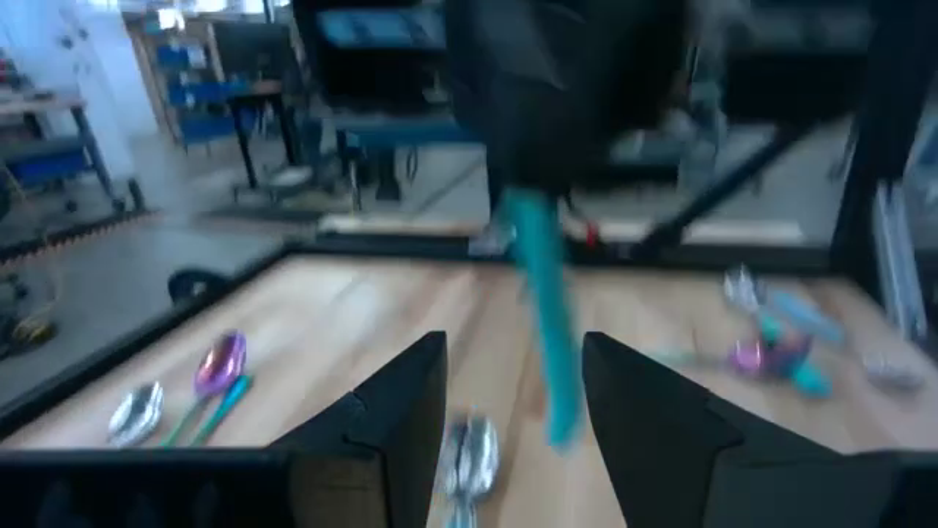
### Side offset from my fingertips to the teal handle at (236, 393)? Use a full sentence.
Relative to the jaws, the side-to-side position of the teal handle at (236, 393) is 219 mm to the left.

### Is the iridescent purple spoon at (220, 368) less than 200 mm away from the gripper tips or not? (yes/no)
no

### How far up or down in the gripper frame must the TCP shift to be aligned with the teal handle at (236, 393)? Use a full sentence.
In the wrist view, the vertical jog that puts the tool tip in line with the teal handle at (236, 393) is 189 mm down.

